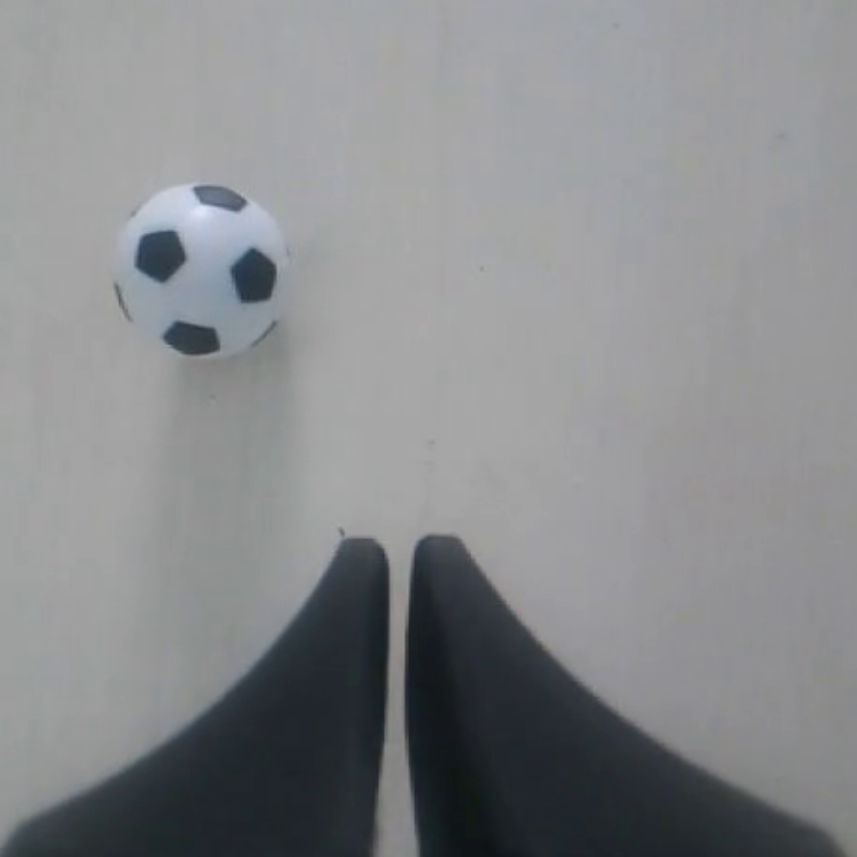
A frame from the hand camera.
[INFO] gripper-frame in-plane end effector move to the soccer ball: Left by 3.9 cm, up by 3.5 cm
